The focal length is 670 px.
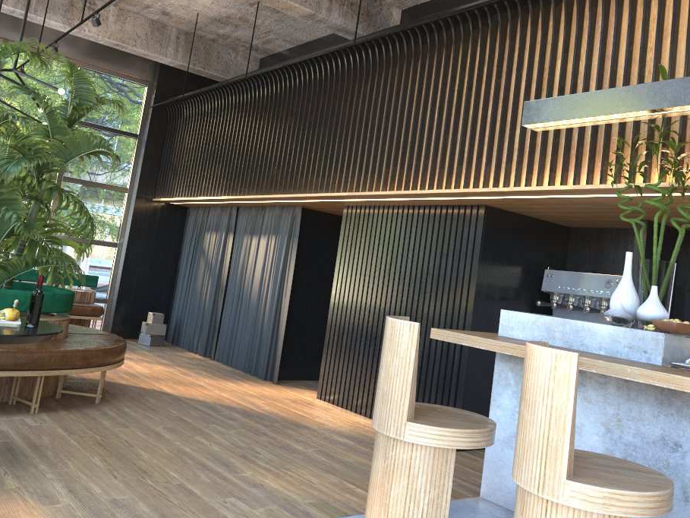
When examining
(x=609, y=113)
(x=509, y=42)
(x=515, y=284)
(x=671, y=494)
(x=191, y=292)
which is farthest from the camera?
(x=191, y=292)

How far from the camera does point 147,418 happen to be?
548 cm

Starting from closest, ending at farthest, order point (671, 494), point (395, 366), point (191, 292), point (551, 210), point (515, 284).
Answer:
1. point (671, 494)
2. point (395, 366)
3. point (551, 210)
4. point (515, 284)
5. point (191, 292)

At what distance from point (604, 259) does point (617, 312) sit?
287 cm

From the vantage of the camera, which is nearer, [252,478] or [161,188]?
[252,478]

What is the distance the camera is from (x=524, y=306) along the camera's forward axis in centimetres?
597

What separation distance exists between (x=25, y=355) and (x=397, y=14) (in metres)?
5.17

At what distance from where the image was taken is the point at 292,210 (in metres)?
7.96

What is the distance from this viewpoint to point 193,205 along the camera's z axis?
10104mm

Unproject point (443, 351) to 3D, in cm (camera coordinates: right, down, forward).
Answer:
(85, 78, 579)

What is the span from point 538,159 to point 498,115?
0.57 meters

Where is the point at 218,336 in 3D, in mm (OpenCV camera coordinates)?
(-1611, 990, 9023)

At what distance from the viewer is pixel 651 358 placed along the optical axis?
314cm

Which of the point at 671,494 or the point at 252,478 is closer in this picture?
the point at 671,494

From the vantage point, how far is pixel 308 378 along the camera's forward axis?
8.32 m

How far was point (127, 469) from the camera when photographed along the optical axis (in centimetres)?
419

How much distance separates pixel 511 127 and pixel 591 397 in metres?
2.18

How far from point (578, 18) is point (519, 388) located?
2.54 m

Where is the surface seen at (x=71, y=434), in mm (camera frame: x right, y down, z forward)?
(-1803, 1156, 4798)

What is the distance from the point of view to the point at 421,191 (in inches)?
215

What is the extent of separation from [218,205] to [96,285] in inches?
83.1

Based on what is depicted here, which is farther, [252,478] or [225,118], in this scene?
[225,118]

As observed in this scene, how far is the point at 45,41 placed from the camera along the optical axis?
30.7 ft
